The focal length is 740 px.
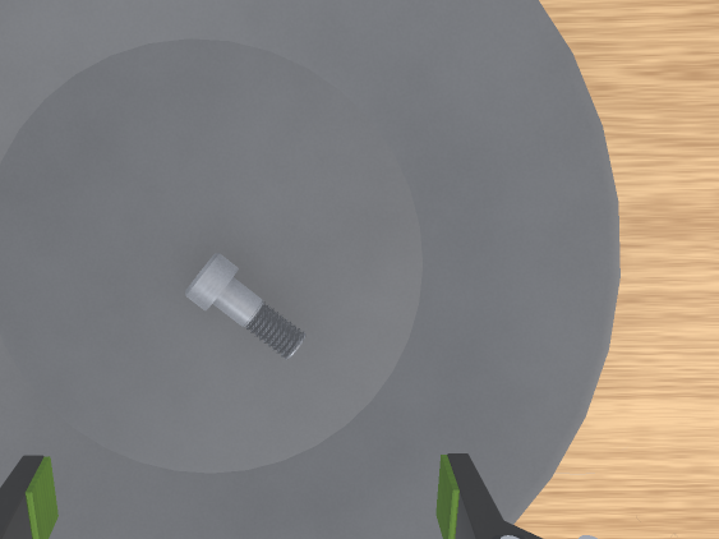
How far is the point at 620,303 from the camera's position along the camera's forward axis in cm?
22.8

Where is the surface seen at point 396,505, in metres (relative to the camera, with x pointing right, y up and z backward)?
(0.011, -0.070, -0.221)

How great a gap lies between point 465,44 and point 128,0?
91 millimetres

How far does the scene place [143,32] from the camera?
199 mm

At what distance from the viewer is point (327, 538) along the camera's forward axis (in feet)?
0.73

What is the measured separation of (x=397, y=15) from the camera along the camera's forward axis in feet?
0.64

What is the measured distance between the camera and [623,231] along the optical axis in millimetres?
224

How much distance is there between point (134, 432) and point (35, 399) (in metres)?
0.03

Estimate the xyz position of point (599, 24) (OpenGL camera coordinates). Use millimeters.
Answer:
(66, 68, -211)

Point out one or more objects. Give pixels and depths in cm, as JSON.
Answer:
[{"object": "plate", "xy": [150, 146], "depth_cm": 20.7}, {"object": "bolt", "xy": [243, 305], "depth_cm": 20.5}]

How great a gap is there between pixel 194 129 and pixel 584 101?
0.10 m

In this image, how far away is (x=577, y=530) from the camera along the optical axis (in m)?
0.24

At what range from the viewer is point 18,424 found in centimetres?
21.7

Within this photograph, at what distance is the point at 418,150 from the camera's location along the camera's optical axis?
20.9 cm

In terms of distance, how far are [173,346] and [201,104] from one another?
7.2cm
